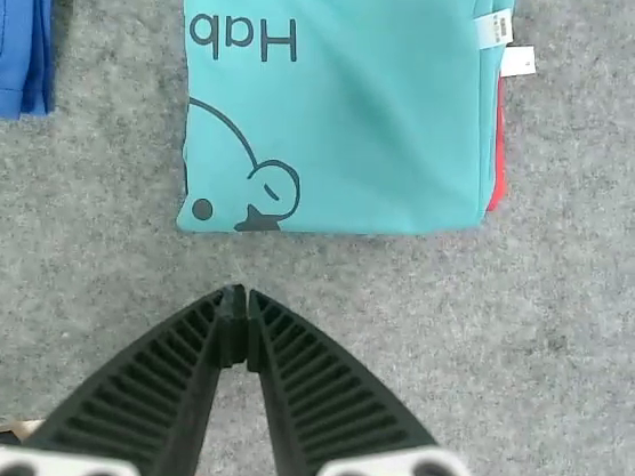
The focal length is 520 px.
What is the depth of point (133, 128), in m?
0.26
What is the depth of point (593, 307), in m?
0.31
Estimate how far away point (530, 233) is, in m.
0.30
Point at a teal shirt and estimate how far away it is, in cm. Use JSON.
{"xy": [350, 80], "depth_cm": 23.3}
